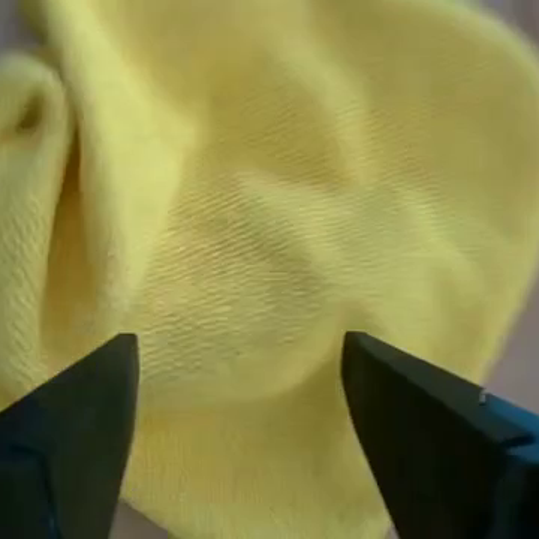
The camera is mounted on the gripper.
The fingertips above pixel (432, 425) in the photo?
Yes.
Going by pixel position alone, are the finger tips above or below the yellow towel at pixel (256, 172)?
The finger tips appear below the yellow towel at pixel (256, 172) in the photo.
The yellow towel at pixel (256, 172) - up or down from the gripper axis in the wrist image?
Go up.
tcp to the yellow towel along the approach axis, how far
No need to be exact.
I'd say 7 centimeters.
